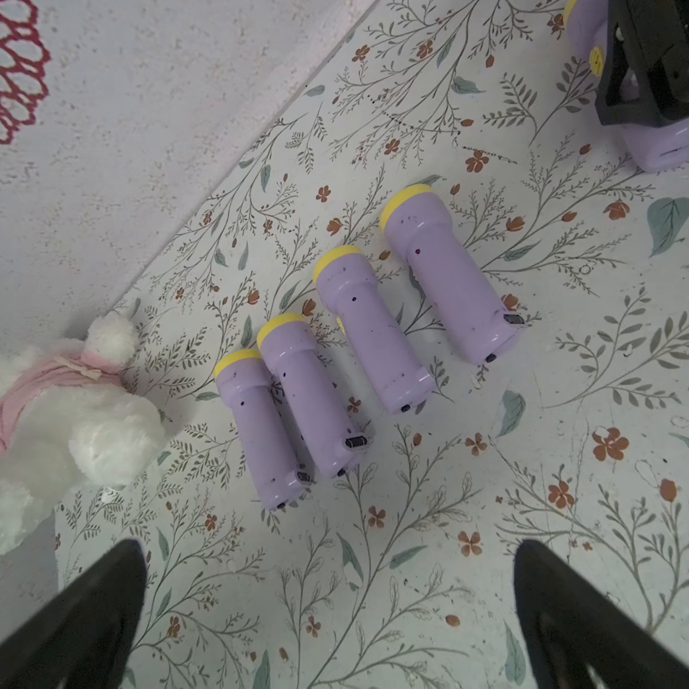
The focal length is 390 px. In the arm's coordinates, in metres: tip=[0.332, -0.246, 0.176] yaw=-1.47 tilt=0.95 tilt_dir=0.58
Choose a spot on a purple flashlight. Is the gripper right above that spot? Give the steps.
Purple flashlight: pixel (336, 443)
Spot straight below the gripper: (490, 514)
Error right in the image ≈ -0.088 m
Error up in the image ≈ 0.041 m
Image right, in the arm's axes = (cos(yaw), sin(yaw)) = (cos(-1.47), sin(-1.47)) = (0.101, -0.995)
Image up, in the arm's axes = (-sin(yaw), cos(yaw)) = (0.995, 0.101)
Move = error right * image right + error up * image up = -0.088 * (0.101, -0.995) + 0.041 * (0.995, 0.101) = (0.032, 0.092) m
Target = tip + move = (0.332, -0.246) + (0.032, 0.092) = (0.364, -0.154) m
Distance to move = sqrt(0.032^2 + 0.092^2) = 0.097 m
Lined up (within 0.02 m)? 0.097 >= 0.02, so no
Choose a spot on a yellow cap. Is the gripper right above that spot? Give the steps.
Yellow cap: pixel (390, 206)
Spot straight below the gripper: (490, 514)
Error right in the image ≈ -0.033 m
Error up in the image ≈ 0.190 m
Image right, in the arm's axes = (cos(yaw), sin(yaw)) = (cos(-1.47), sin(-1.47)) = (0.101, -0.995)
Image up, in the arm's axes = (-sin(yaw), cos(yaw)) = (0.995, 0.101)
Move = error right * image right + error up * image up = -0.033 * (0.101, -0.995) + 0.190 * (0.995, 0.101) = (0.186, 0.052) m
Target = tip + move = (0.332, -0.246) + (0.186, 0.052) = (0.518, -0.194) m
Distance to move = sqrt(0.186^2 + 0.052^2) = 0.193 m
Lined up (within 0.02 m)? 0.193 >= 0.02, so no
